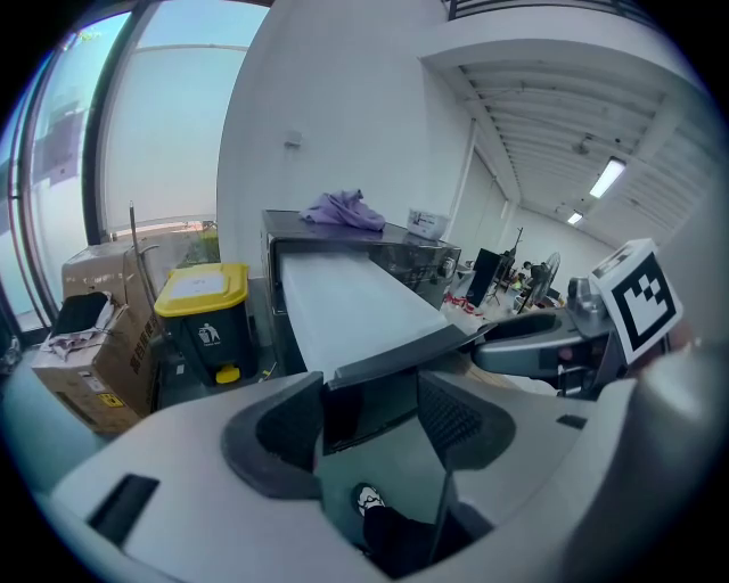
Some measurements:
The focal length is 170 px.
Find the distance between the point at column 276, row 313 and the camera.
28.1 cm
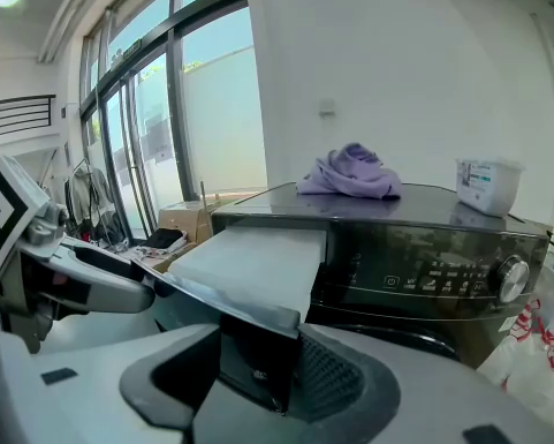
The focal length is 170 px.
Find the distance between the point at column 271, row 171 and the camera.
103.1 cm
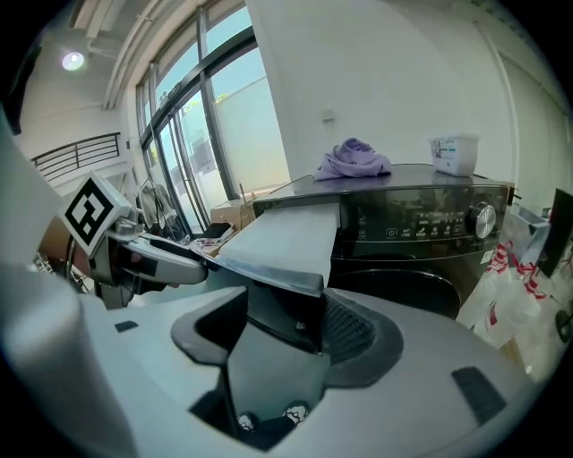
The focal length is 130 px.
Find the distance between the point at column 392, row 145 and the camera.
70.1 cm
